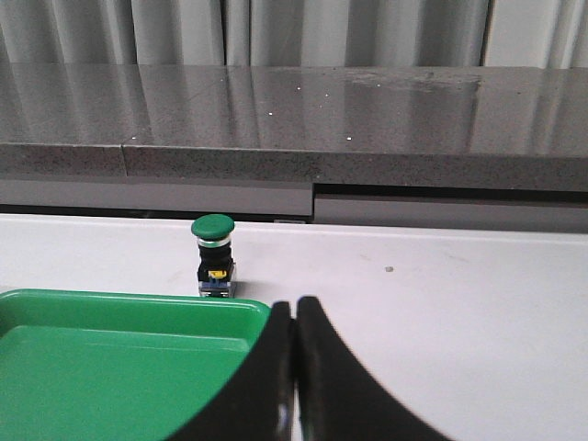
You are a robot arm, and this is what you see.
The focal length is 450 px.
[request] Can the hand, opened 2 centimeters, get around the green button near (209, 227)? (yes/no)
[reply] No.
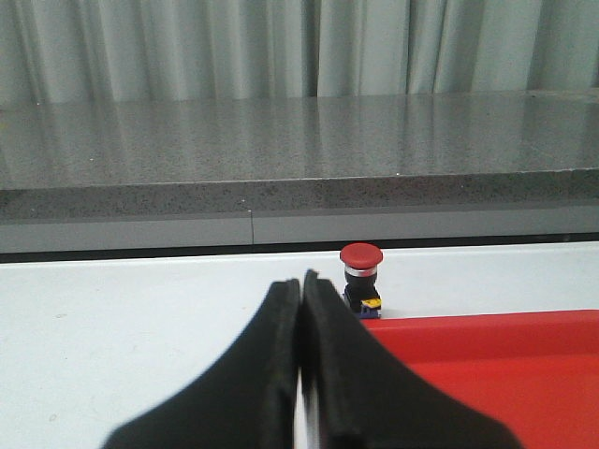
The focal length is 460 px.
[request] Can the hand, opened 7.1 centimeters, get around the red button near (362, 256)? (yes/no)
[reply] Yes.
